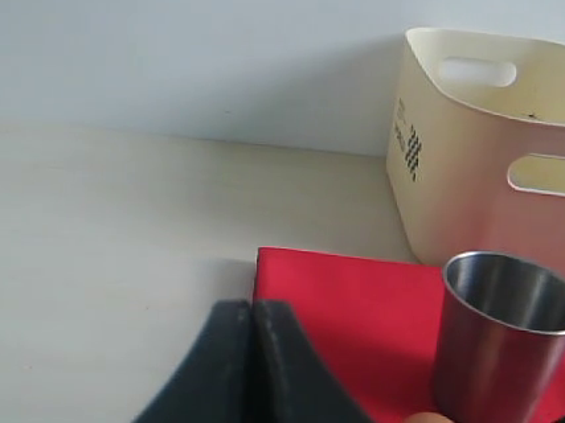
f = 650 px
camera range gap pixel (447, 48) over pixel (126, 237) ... 137 millimeters
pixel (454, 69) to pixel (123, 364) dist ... 460 millimeters
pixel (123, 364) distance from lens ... 400 millimeters
